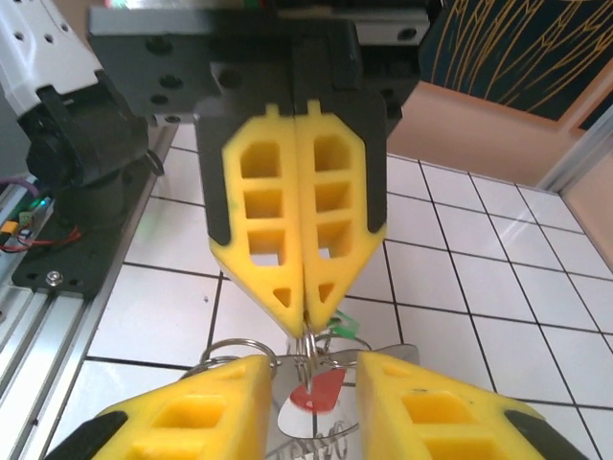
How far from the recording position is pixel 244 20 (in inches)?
3.92

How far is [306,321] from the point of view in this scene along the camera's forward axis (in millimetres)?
112

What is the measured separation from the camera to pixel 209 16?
99 millimetres

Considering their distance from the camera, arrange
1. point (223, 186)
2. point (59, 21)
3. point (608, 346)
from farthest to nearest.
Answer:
point (608, 346) → point (59, 21) → point (223, 186)

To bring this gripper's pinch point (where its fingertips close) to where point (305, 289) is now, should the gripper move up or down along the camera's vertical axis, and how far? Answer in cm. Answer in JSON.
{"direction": "up", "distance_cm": 1.8}

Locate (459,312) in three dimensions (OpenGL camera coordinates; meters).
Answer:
(0.185, -0.095, -0.455)

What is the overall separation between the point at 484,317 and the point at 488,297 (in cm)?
3.8

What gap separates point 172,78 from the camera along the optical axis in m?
0.113

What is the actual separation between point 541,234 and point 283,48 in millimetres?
648

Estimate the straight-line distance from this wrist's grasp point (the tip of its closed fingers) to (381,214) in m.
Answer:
0.048

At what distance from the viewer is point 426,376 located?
75 millimetres

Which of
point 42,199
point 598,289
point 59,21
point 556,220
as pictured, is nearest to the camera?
point 59,21

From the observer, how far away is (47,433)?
27.1 centimetres

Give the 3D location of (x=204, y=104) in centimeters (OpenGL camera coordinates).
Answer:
(-2.7, 3.4, -9.9)

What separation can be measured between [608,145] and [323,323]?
80.9 centimetres

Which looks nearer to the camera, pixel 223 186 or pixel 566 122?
pixel 223 186

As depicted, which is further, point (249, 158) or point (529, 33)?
point (529, 33)

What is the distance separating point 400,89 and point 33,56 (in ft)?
0.913

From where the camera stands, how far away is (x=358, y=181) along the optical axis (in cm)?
10.6

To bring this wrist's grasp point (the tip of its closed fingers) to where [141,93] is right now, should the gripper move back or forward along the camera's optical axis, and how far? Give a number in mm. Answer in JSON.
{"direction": "forward", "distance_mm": 24}

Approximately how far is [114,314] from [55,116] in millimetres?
173

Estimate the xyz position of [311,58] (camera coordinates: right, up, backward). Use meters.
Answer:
(0.001, 0.047, -0.101)

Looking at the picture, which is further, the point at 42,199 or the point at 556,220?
the point at 556,220

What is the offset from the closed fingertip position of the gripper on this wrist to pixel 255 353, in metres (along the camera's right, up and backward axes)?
(-0.050, -0.077, -0.260)

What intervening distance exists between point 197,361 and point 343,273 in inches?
10.60

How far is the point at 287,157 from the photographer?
0.332ft

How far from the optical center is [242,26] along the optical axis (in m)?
0.099
